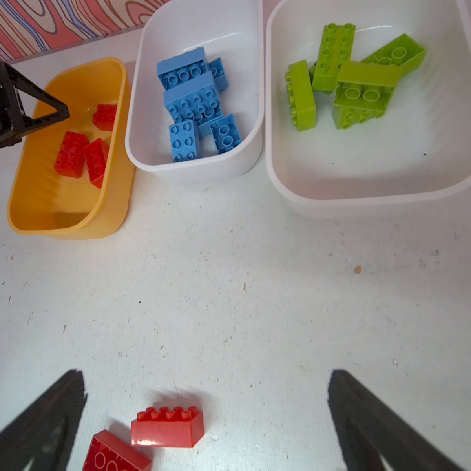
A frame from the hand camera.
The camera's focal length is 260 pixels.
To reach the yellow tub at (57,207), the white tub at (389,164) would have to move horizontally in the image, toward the left.
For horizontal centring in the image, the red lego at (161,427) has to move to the right.
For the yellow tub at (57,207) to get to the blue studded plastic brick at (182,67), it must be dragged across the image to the right.
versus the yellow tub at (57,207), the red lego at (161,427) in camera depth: closer
